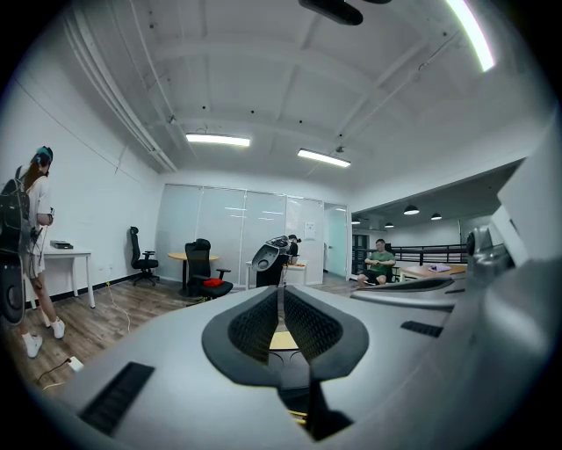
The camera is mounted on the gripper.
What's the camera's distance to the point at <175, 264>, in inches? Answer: 102.5 in
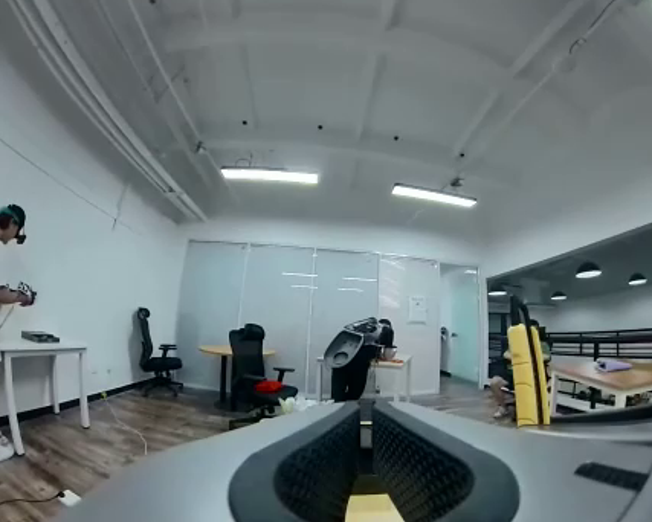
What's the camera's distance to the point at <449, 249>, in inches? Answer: 158.5 in
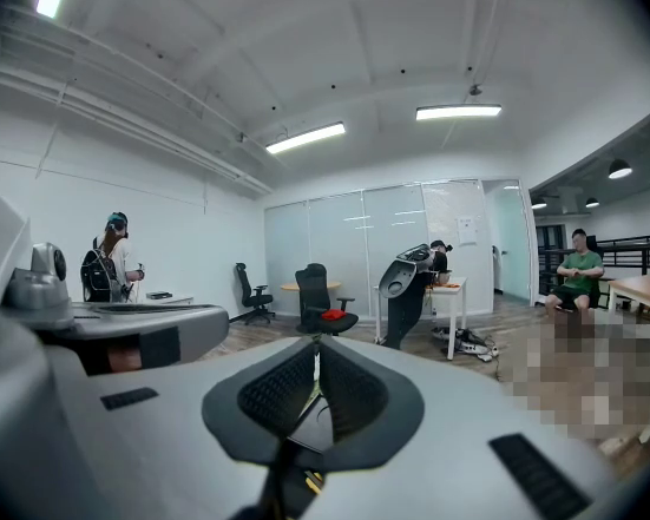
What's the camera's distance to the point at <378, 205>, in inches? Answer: 121.8 in
